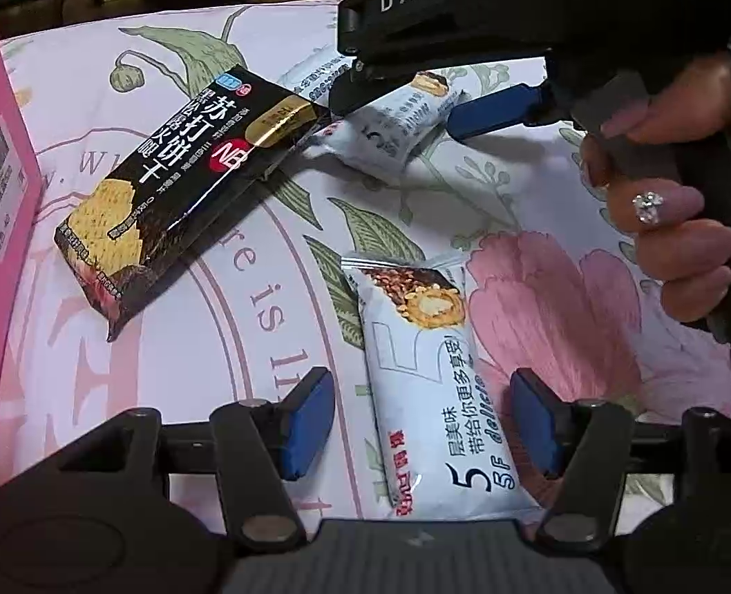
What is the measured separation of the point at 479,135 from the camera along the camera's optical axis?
0.26 m

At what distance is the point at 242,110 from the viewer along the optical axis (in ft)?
0.67

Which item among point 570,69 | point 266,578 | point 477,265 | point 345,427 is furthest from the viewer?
point 477,265

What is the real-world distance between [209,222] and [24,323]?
91 mm

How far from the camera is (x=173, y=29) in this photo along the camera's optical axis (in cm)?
32.8

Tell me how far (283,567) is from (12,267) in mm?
194

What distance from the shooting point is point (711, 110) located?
0.319 ft

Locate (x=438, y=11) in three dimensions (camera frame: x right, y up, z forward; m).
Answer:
(0.019, 0.077, 0.124)

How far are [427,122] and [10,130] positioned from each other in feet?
0.63

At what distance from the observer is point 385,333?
0.524ft

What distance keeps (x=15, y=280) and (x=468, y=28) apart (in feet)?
0.66

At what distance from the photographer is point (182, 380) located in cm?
17.1

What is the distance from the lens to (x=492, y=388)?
0.17 metres

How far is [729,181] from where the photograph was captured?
0.338 ft

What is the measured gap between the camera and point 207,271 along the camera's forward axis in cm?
19.8

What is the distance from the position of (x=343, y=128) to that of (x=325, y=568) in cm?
21.2

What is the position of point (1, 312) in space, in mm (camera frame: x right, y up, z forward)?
(-148, -9, 172)

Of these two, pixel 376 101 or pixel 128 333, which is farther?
pixel 376 101

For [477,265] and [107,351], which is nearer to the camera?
[107,351]

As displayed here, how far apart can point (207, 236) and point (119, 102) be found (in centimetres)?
12.9

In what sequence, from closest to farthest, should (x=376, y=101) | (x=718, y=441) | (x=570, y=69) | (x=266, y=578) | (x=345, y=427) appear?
(x=266, y=578)
(x=718, y=441)
(x=570, y=69)
(x=345, y=427)
(x=376, y=101)

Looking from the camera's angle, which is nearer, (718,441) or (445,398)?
(718,441)

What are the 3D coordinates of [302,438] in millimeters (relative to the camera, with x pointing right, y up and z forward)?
(-15, -33, 119)
